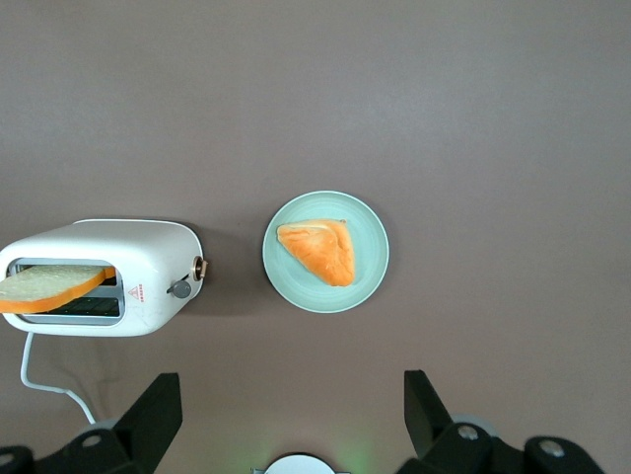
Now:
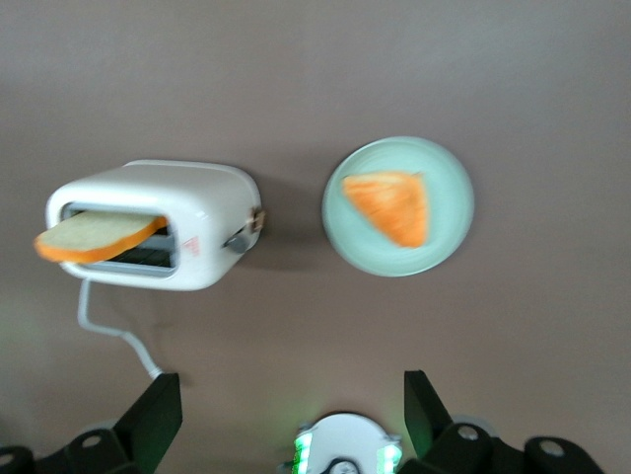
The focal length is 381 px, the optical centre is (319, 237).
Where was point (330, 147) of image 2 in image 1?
[265, 201]
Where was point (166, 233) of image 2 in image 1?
[112, 283]
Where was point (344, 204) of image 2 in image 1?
[280, 250]
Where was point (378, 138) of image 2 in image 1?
[305, 192]
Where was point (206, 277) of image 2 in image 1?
[151, 322]
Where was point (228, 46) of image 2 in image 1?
[171, 118]
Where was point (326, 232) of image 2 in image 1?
[266, 277]
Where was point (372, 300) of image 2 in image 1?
[311, 338]
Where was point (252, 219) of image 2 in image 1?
[196, 268]
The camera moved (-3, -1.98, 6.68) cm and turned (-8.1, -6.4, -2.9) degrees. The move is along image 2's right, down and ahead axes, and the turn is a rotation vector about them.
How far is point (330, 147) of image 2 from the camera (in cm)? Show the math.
Same point in image 1: (265, 201)
Lens distortion: small
Corrected for the turn = (265, 201) rotated by (8.1, 6.4, 2.9) degrees = (310, 144)
Shift in x = 310 - 330 = -20 px
Pixels from centre = 310 - 319 = -9 px
Depth = (focal length · move right - pixels from centre · move ahead) / shift = (381 · (-3) - (-9) · 6.68) / (-20) = (-1143 - (-60.12)) / (-20) = -1082.88 / (-20) = 54.1 cm
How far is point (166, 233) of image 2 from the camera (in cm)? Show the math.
Same point in image 1: (112, 283)
Lens distortion: small
Corrected for the turn = (112, 283) rotated by (8.1, 6.4, 2.9) degrees = (164, 219)
Shift in y = 219 - 233 = -14 px
Pixels from centre = 219 - 237 = -18 px
Depth = (focal length · move down - pixels from centre · move ahead) / shift = (381 · (-1.98) - (-18) · 6.68) / (-14) = (-754.38 - (-120.24)) / (-14) = -634.14 / (-14) = 45.3 cm
